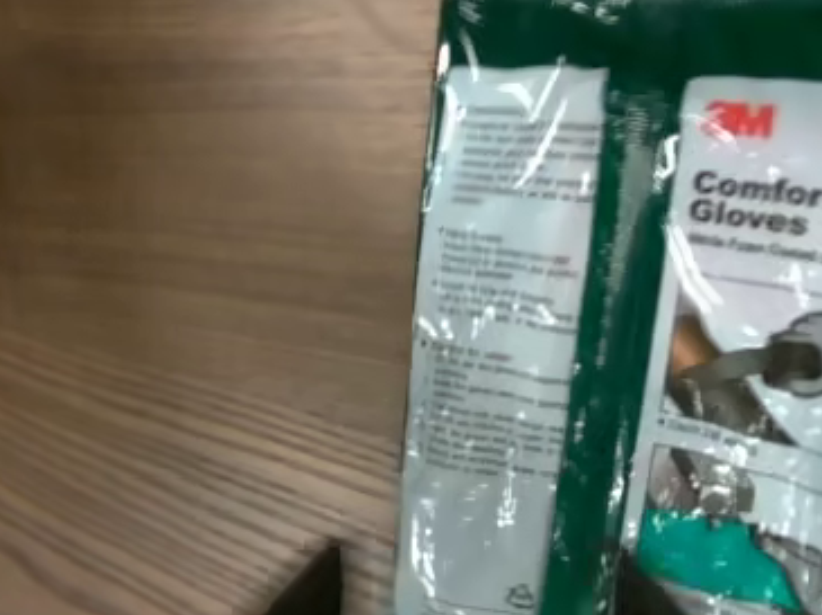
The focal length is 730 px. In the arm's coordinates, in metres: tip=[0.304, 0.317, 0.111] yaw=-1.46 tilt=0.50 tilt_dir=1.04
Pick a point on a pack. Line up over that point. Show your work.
Pack: pixel (710, 287)
Where the gripper would land: (651, 378)
Gap right in the image ≈ 0.014 m
Gap up in the image ≈ 0.026 m
Image right, in the arm's axes = (cos(yaw), sin(yaw)) = (cos(-1.46), sin(-1.46)) = (0.111, -0.994)
Image up, in the arm's axes = (-sin(yaw), cos(yaw)) = (0.994, 0.111)
Move = gap right × image right + gap up × image up = 0.014 × (0.111, -0.994) + 0.026 × (0.994, 0.111) = (0.027, -0.011) m
Goal = tip + move = (0.304, 0.317) + (0.027, -0.011) = (0.331, 0.306) m
Distance to move = √(0.027² + (-0.011)²) = 0.029 m
Lined up before moving (within 0.02 m)? 0.029 ≥ 0.02, so no
